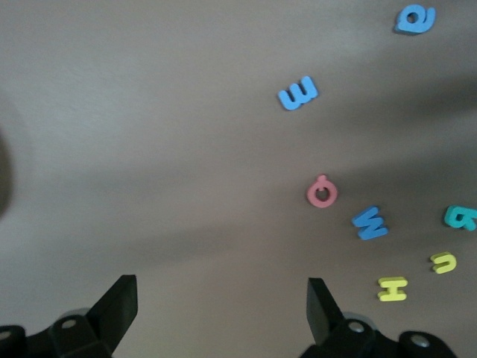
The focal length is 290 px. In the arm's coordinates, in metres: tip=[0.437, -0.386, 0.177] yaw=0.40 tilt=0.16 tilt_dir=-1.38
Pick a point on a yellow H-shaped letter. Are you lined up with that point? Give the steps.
Yellow H-shaped letter: at (391, 283)
Spot straight below the gripper: (237, 196)
Offset right in the picture ~ 0.193 m
Offset up in the picture ~ -0.116 m
Picture right, in the arm's axes = (cos(yaw), sin(yaw)) = (cos(0.40), sin(0.40)) = (0.921, 0.389)
Picture up, in the arm's axes = (-sin(yaw), cos(yaw)) = (-0.389, 0.921)
Move = offset right * picture right + offset up * picture up = 0.193 * (0.921, 0.389) + (-0.116) * (-0.389, 0.921) = (0.223, -0.032) m
Goal = tip + move = (0.437, -0.386) + (0.223, -0.032) = (0.660, -0.418) m
Distance to move = sqrt(0.223**2 + (-0.032)**2) = 0.225 m
Lined up (within 0.02 m)? 0.225 >= 0.02, so no
